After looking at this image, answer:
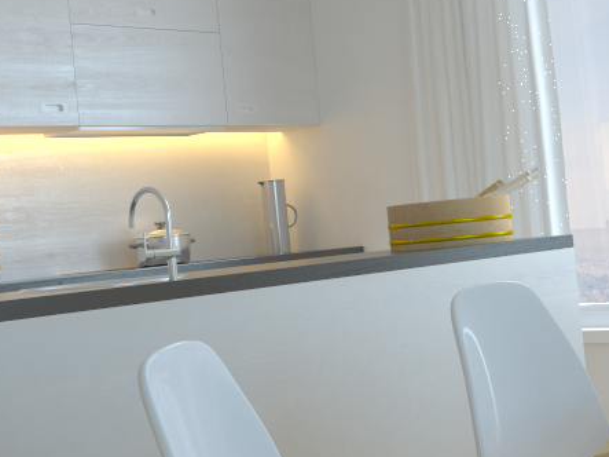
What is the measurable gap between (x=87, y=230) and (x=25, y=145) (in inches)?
18.6

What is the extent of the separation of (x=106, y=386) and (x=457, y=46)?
3.09 m

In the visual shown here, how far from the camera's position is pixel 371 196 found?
568cm

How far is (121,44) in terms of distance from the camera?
507 centimetres

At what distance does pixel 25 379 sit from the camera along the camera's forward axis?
2.36 metres

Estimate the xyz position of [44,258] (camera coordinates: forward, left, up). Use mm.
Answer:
(5182, 1112, -126)

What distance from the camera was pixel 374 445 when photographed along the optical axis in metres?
3.04

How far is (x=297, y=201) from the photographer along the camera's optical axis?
603 cm

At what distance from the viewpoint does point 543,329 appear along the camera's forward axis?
2344mm

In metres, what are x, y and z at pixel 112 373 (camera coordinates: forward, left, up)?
(2.50, 0.40, -0.30)

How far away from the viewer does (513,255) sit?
3.51 m

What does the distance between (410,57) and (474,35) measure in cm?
36

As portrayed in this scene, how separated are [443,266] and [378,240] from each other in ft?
7.80

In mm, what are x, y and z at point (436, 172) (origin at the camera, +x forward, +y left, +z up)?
(5312, -574, 243)

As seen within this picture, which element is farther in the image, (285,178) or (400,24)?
(285,178)

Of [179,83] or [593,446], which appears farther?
[179,83]

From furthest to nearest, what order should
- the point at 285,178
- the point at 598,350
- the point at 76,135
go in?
the point at 285,178 > the point at 76,135 > the point at 598,350

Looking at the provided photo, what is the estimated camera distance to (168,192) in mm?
5685

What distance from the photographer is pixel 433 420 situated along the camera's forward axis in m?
3.21

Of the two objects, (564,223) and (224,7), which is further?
(224,7)

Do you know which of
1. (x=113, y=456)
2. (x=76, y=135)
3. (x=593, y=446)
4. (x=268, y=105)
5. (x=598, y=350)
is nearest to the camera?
(x=593, y=446)

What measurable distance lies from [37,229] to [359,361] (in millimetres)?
2515

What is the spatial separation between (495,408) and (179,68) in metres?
3.38
